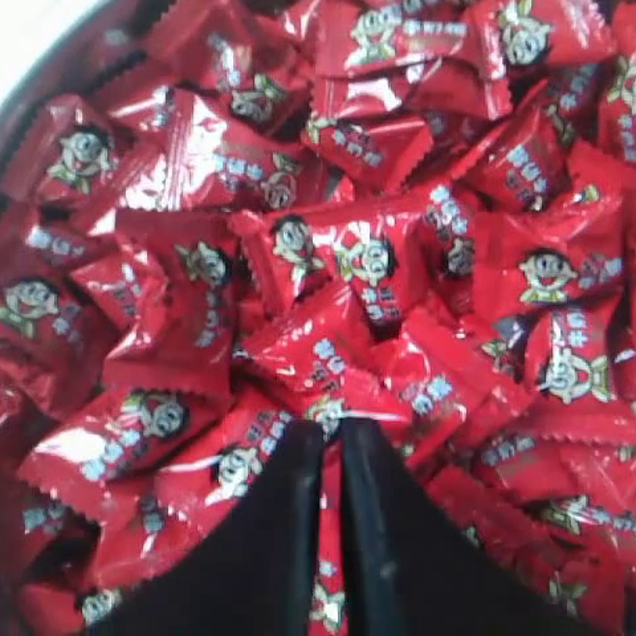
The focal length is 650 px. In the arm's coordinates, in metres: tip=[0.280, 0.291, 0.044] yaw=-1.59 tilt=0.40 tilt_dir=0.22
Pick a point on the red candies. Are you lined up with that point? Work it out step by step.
Red candies: pixel (366, 253)
Where the gripper would land: (341, 438)
Error right in the image ≈ 0.005 m
Error up in the image ≈ 0.041 m
Image right, in the arm's axes = (cos(yaw), sin(yaw)) = (cos(-1.59), sin(-1.59)) = (-0.019, -1.000)
Image up, in the arm's axes = (-sin(yaw), cos(yaw)) = (1.000, -0.019)
Move = error right × image right + error up × image up = 0.005 × (-0.019, -1.000) + 0.041 × (1.000, -0.019) = (0.041, -0.006) m
New position = tip + move = (0.280, 0.291) + (0.041, -0.006) = (0.321, 0.285) m
Distance to move = √(0.041² + (-0.006)²) = 0.041 m
Lined up (within 0.02 m)? 0.041 ≥ 0.02, so no
